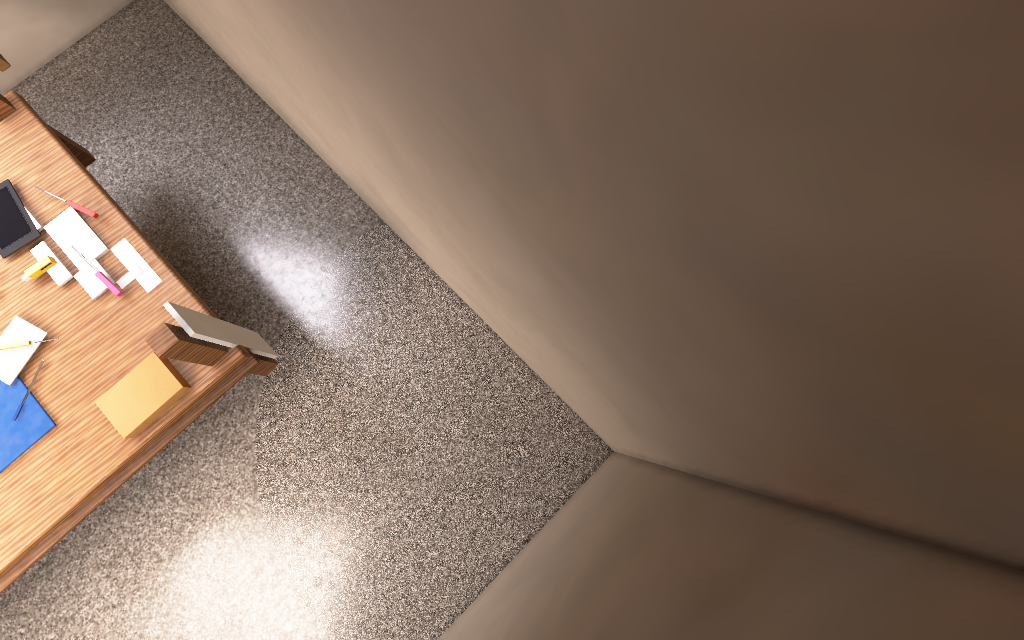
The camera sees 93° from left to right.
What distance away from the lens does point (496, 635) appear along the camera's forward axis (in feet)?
5.428

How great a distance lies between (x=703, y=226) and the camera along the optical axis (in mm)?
473

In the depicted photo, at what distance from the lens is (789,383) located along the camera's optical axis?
573 mm

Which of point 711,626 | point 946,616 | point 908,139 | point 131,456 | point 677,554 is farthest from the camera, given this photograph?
point 131,456

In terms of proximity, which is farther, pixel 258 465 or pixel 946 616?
pixel 258 465

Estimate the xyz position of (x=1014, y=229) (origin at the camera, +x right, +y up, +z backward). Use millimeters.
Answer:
(269, 49, -261)

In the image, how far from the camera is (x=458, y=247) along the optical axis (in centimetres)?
156.9

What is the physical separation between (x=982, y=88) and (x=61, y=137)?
3.152 metres

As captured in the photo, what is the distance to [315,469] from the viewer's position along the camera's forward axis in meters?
2.455

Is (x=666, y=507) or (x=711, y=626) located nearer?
(x=711, y=626)

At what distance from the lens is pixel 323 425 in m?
2.500

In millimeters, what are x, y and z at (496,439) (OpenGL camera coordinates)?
(-79, -609, -2484)

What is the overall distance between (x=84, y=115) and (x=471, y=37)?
350.8 centimetres

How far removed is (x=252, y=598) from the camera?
7.659 ft

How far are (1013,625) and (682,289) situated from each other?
442 mm

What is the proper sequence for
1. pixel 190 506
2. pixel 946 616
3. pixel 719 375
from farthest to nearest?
pixel 190 506, pixel 719 375, pixel 946 616

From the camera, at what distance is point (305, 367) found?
100.82 inches

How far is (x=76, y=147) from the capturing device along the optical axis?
7.625ft

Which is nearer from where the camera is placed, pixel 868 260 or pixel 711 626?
pixel 868 260

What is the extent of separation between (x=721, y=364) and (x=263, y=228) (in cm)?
270.5

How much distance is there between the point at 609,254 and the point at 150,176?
123.11 inches

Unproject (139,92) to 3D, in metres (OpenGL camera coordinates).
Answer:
(-2.216, 1.354, -2.898)

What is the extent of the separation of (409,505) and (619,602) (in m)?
1.519
